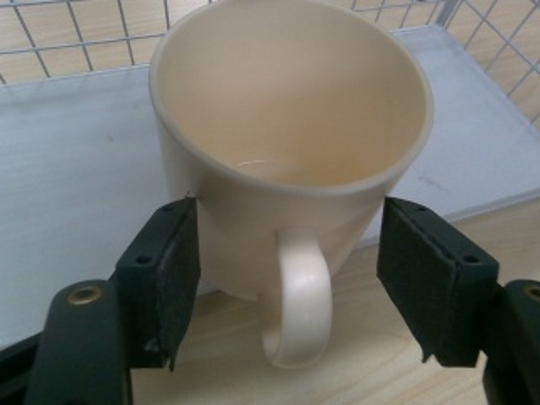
Which of the surface at 461,181 or the surface at 427,382 is the shorter distance from the camera?
the surface at 427,382
Estimate depth: the cream mug at 294,144. Use cm. Roughly is fine.
19 cm
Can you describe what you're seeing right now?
A cream-coloured mug with its handle facing me sits between two dark gripper jaws, with a pale flat panel, wire mesh and a wood-look surface around it.
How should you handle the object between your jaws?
I should grip it gently but firmly and keep it steady so it doesn't slip, get knocked or chip.
Please estimate how far the surface at 282,71 lies from the cream mug at 294,144. Use cm. Roughly is fine.
4 cm
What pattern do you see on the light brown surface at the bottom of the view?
It has a wood-grain pattern.
For this image, determine the depth of the surface at 282,71. Use cm. Roughly is fine.
17 cm
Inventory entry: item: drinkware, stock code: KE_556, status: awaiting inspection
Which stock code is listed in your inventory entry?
The stock code listed is KE_556.
